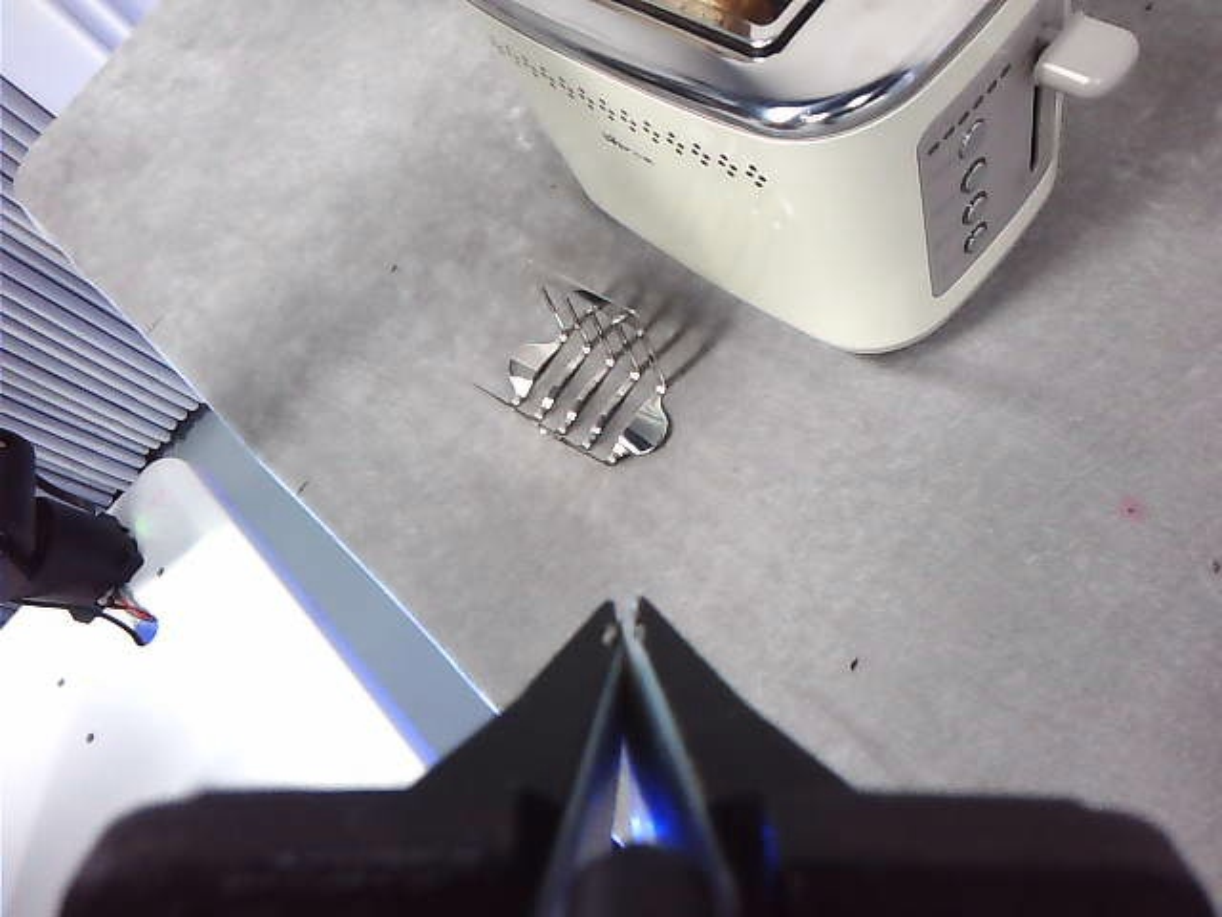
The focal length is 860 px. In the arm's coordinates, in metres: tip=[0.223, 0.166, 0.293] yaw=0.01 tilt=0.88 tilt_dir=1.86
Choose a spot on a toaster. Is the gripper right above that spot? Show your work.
Toaster: pixel (842, 161)
Going straight down, the gripper lands at: (830, 811)
Gap right in the image ≈ 0.038 m
Gap up in the image ≈ 0.191 m
Image right, in the arm's axes = (cos(yaw), sin(yaw)) = (cos(0.01), sin(0.01)) = (1.000, 0.010)
Image up, in the arm's axes = (-sin(yaw), cos(yaw)) = (-0.010, 1.000)
Move = gap right × image right + gap up × image up = 0.038 × (1.000, 0.010) + 0.191 × (-0.010, 1.000) = (0.036, 0.191) m
Target = tip + move = (0.223, 0.166) + (0.036, 0.191) = (0.259, 0.357) m
Distance to move = √(0.036² + 0.191²) = 0.194 m
Lined up (within 0.02 m)? 0.194 ≥ 0.02, so no
